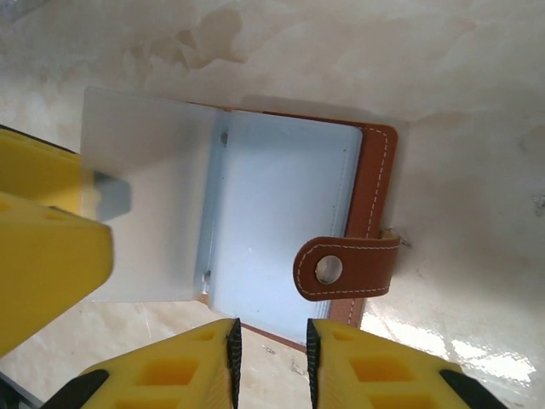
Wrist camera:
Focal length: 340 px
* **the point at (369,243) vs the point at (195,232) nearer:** the point at (369,243)
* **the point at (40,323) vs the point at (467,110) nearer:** the point at (40,323)
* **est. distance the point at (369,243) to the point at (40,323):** 0.095m
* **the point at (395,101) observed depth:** 0.129m
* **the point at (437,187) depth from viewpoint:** 0.126m
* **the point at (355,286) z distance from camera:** 0.114m
